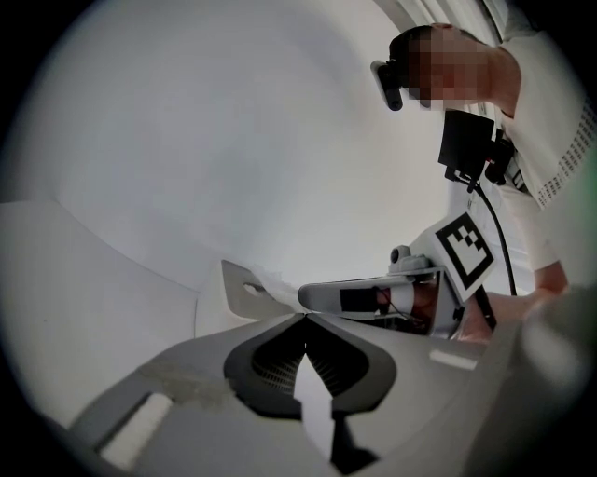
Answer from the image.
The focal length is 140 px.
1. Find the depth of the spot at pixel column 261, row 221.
0.227 m.
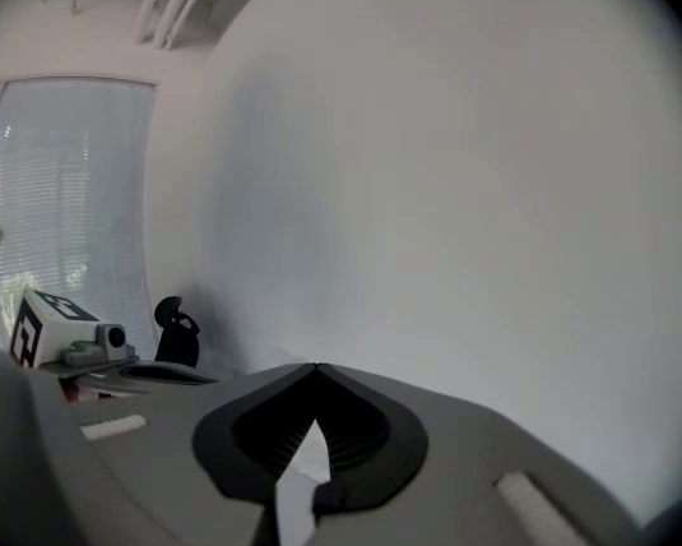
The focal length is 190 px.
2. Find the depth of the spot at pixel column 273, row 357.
0.550 m.
